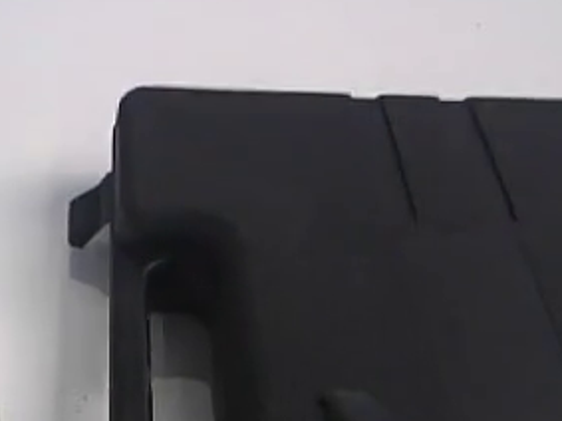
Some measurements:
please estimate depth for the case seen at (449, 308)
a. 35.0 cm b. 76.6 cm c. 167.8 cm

a

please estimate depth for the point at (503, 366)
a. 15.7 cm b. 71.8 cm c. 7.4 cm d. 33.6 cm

d

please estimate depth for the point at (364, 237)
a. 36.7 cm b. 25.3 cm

a

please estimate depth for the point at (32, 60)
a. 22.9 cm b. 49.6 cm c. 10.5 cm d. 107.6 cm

b

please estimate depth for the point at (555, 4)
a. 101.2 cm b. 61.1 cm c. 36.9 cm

b

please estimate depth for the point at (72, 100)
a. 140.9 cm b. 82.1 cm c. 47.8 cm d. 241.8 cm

c

